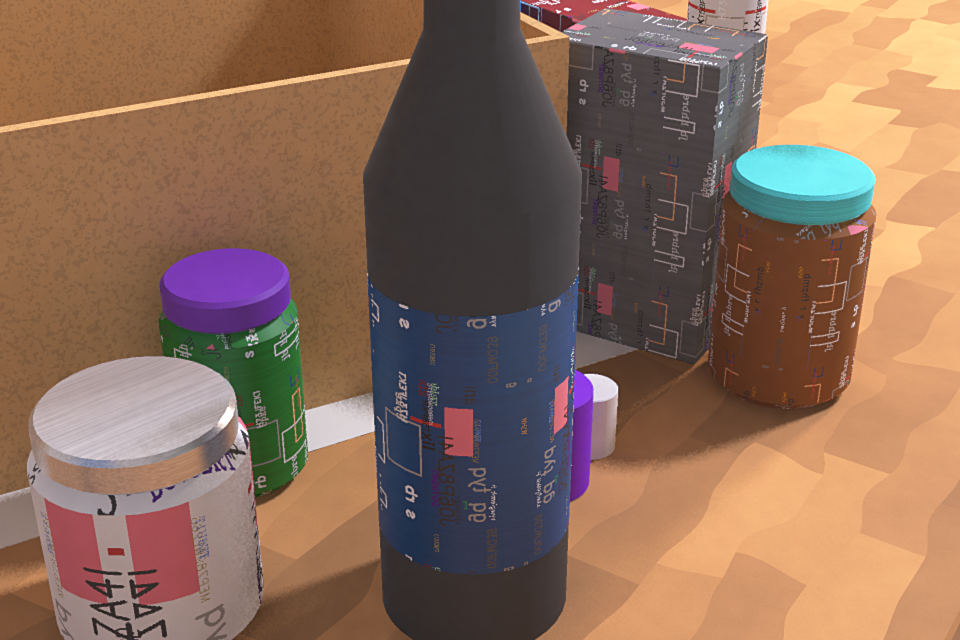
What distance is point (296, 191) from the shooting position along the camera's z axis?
621 mm

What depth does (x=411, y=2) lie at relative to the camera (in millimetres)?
791

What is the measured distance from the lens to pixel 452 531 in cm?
49.6

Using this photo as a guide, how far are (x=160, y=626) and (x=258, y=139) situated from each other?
0.719ft

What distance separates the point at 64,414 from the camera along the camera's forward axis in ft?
1.624

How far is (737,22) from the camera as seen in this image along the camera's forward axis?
0.892 metres

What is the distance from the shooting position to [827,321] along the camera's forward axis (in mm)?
649

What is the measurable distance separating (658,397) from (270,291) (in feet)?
0.724

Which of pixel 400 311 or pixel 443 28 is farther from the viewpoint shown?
pixel 400 311

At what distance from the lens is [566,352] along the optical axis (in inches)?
18.93

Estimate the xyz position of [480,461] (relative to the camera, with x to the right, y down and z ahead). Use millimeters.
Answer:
(0, 50, 480)

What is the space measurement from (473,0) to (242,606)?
251 millimetres

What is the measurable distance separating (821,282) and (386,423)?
0.819ft

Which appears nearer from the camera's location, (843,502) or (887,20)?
(843,502)

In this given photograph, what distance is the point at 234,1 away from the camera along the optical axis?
2.867ft

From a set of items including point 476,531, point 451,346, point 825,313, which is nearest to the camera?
point 451,346

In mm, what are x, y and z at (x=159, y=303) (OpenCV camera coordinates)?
(-145, -7, 612)

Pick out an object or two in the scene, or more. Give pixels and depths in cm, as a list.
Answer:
- box (656, 170): 67.6 cm
